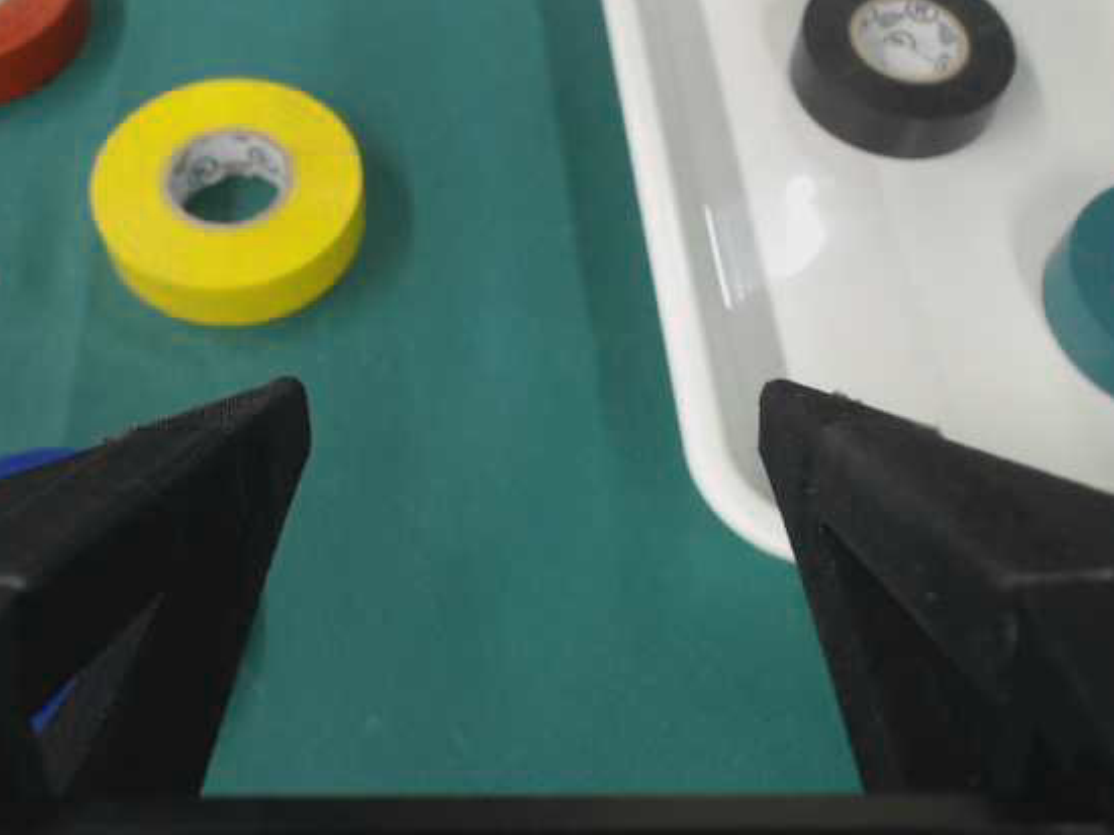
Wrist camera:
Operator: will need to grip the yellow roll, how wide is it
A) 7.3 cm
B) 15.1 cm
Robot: A
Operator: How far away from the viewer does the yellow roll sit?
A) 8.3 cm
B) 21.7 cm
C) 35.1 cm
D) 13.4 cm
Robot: C
